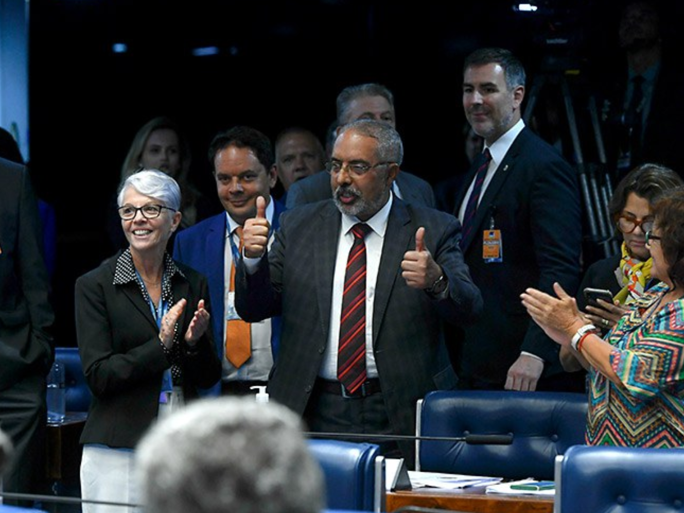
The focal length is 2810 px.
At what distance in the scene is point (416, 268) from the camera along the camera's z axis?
8343 millimetres

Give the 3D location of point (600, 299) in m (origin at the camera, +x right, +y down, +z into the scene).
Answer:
(0.75, 0.13, 8.15)

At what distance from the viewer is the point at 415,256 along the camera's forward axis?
8351 mm

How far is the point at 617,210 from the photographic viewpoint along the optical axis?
30.5 ft

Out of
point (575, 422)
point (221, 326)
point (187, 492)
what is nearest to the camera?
point (187, 492)

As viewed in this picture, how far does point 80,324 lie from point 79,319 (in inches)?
1.4

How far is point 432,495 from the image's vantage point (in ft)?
24.1

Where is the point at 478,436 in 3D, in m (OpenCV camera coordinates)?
(0.34, 0.45, 6.99)

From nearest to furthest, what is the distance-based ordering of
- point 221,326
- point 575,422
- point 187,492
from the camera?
point 187,492 → point 575,422 → point 221,326

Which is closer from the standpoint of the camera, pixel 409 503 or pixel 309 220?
pixel 409 503

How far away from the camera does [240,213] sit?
400 inches

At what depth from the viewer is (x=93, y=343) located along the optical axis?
8.82 metres

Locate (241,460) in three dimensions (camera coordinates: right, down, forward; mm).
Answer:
(-103, 209, 2875)

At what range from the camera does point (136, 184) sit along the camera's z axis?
9166mm

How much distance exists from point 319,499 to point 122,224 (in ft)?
20.6

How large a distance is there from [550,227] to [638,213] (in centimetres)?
108

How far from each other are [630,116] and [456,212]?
244 cm

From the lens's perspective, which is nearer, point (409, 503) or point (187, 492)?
point (187, 492)

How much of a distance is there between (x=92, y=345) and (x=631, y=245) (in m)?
1.78

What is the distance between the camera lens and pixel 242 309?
892 cm

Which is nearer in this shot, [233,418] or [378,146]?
[233,418]

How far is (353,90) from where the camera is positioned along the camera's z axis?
1129 centimetres

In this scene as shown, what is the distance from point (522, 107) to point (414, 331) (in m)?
5.80
